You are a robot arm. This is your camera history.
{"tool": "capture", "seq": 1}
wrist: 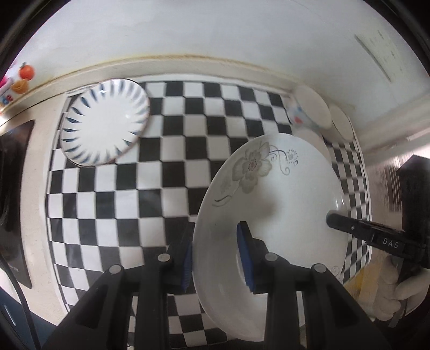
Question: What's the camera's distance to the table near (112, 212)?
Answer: Approx. 24.4 cm.

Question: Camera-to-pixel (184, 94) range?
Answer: Approx. 32.0 cm.

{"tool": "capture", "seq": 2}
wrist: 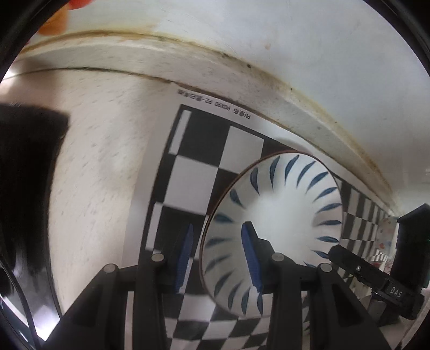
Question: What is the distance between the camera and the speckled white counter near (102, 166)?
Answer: Approx. 14.7 cm.

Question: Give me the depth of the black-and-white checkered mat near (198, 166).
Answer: Approx. 17.2 cm.

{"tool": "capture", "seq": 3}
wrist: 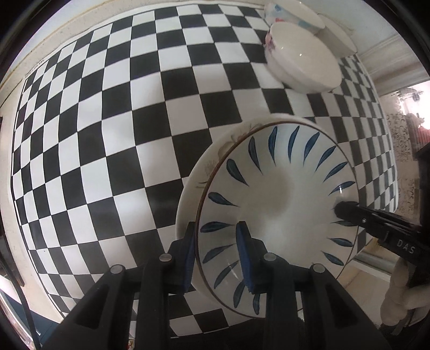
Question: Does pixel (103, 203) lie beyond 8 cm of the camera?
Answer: Yes.

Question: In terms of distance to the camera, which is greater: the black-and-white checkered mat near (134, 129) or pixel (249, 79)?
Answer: Pixel (249, 79).

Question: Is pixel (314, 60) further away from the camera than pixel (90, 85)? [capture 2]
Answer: No.

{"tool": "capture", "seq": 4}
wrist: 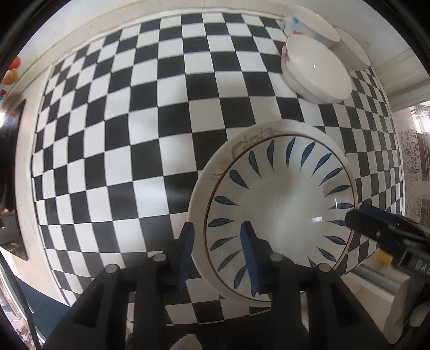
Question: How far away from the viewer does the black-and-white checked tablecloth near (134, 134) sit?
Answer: Approx. 21.2 cm.

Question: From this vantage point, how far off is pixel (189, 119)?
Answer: Approx. 21.8 cm.

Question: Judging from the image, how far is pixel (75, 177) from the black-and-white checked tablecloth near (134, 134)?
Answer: Approx. 12.8 cm.

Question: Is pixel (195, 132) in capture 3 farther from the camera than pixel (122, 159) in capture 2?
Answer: Yes.

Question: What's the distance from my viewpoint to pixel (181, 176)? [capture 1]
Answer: Approx. 28.6 cm.

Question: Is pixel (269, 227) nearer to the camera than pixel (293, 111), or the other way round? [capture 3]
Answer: Pixel (269, 227).

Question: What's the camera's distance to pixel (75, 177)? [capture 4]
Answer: Approx. 20.0 cm.

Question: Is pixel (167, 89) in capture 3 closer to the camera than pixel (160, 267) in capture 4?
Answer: No.

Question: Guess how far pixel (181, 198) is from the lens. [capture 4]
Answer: Approx. 21.2 cm.

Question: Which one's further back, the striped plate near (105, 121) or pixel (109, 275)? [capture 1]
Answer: The striped plate near (105, 121).

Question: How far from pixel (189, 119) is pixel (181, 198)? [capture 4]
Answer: Approx. 11.0 cm.

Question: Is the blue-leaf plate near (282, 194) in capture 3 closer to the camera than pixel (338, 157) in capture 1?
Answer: Yes.

